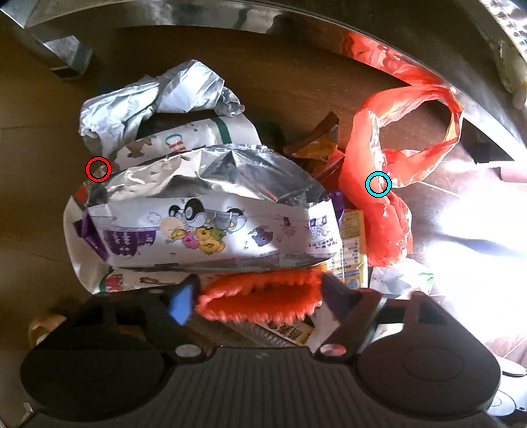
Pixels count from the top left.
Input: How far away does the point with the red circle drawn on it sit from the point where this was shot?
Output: approx. 156 millimetres
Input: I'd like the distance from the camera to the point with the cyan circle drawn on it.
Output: approx. 188 millimetres
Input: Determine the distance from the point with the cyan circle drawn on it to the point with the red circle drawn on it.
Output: approx. 225 millimetres
